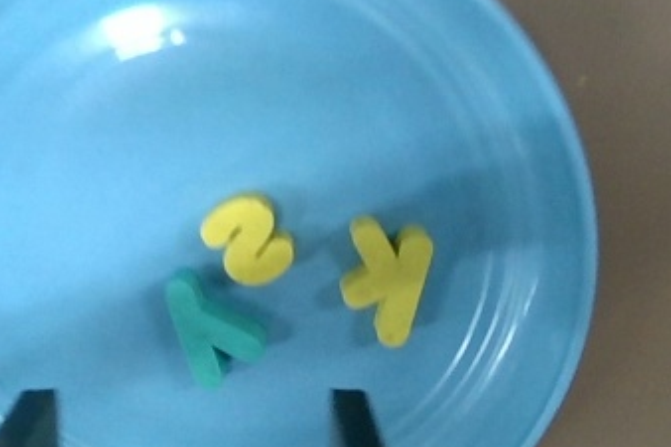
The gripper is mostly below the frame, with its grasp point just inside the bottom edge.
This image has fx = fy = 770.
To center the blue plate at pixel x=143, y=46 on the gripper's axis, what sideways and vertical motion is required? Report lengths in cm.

The gripper should go 1.5 cm to the left and 8.2 cm up.

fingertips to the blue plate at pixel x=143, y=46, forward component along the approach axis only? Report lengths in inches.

1.7 in in the pointing direction.

